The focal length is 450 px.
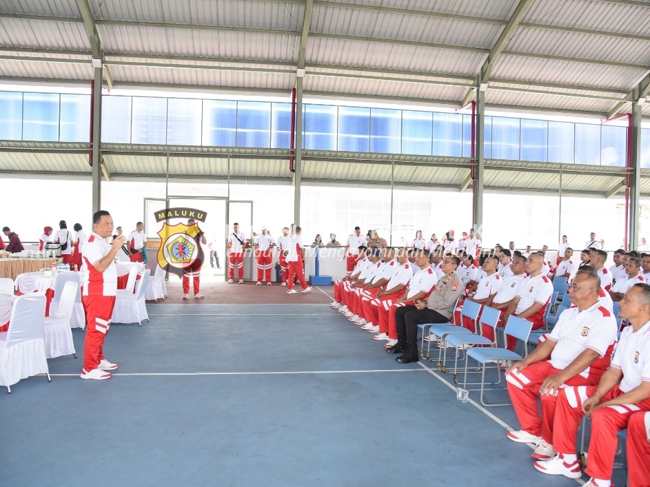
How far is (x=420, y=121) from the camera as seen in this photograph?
1499 centimetres

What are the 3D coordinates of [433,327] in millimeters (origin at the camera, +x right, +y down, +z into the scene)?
(1245, 962, 5196)

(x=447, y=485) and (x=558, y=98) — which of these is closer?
(x=447, y=485)

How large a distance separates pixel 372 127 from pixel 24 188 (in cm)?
1054

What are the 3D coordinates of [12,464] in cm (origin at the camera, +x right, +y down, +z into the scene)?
(-197, 139, 287)

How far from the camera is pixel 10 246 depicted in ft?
39.9

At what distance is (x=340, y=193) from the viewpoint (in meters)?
14.7

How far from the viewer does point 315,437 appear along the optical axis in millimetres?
3359

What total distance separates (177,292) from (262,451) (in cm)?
881

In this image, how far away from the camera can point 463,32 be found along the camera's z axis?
13.2 meters

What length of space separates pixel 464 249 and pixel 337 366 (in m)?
9.75

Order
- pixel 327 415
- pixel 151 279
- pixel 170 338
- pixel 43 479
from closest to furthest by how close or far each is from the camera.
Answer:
1. pixel 43 479
2. pixel 327 415
3. pixel 170 338
4. pixel 151 279

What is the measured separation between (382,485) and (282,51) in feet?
42.3

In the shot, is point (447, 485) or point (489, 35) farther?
point (489, 35)

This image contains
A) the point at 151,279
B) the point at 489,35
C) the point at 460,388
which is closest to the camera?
the point at 460,388

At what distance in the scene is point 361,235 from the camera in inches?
544

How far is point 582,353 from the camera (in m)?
3.18

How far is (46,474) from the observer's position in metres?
2.76

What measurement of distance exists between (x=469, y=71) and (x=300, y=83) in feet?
17.6

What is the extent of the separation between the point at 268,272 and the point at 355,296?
6368 millimetres

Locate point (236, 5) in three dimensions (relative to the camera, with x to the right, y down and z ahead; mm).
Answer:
(-2343, -6331, 12084)

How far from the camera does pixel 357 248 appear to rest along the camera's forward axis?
44.2 feet

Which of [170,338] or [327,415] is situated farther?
[170,338]
